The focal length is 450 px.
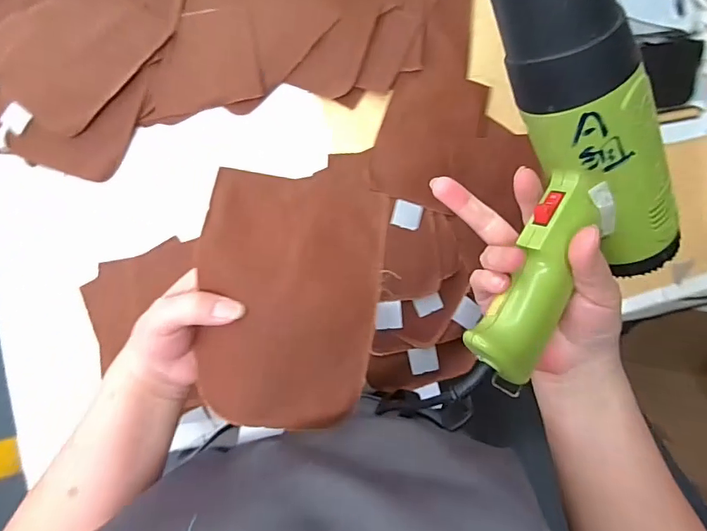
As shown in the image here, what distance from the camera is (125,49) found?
0.55 meters

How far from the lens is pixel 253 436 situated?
35.6cm

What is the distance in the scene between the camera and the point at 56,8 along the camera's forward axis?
53.9 centimetres

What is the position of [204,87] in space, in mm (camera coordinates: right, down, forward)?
(-189, -229, 557)

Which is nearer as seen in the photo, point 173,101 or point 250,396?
point 250,396

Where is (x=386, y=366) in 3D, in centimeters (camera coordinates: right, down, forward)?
(4.0, 11.9, 55.0)

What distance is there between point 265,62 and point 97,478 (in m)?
0.47

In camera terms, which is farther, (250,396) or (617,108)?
(250,396)

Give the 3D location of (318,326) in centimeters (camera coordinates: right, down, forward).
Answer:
(-2.4, 4.2, 32.1)

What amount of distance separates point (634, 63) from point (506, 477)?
0.25 metres

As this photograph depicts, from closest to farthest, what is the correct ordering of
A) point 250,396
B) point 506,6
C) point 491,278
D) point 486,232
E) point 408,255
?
point 506,6 < point 491,278 < point 486,232 < point 250,396 < point 408,255

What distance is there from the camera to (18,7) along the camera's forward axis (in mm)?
539

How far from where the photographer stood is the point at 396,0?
1.880ft

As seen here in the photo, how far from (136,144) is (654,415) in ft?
5.13

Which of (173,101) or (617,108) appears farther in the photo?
(173,101)

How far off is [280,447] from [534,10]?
0.33 metres

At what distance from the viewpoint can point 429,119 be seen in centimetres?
56.1

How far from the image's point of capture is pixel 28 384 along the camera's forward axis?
571mm

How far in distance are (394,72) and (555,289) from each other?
0.41 meters

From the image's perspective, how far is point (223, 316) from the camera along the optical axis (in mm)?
308

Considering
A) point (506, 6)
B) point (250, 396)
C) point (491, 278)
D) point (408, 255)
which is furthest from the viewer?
point (408, 255)

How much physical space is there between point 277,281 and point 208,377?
0.341 ft

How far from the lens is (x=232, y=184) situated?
0.31 m
